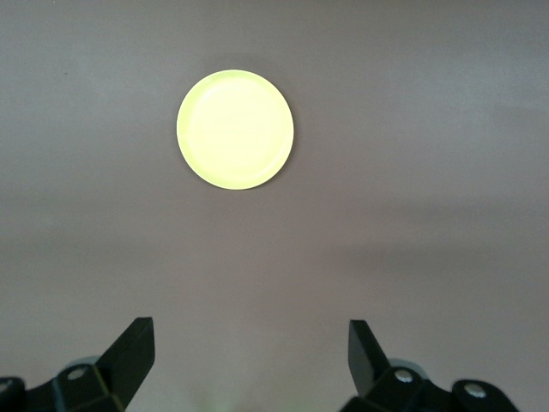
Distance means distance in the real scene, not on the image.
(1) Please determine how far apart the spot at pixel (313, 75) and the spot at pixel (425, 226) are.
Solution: approximately 31.8 centimeters
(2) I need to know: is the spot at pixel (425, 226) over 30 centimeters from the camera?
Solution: yes
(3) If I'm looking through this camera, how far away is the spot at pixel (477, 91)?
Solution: approximately 52.4 centimeters
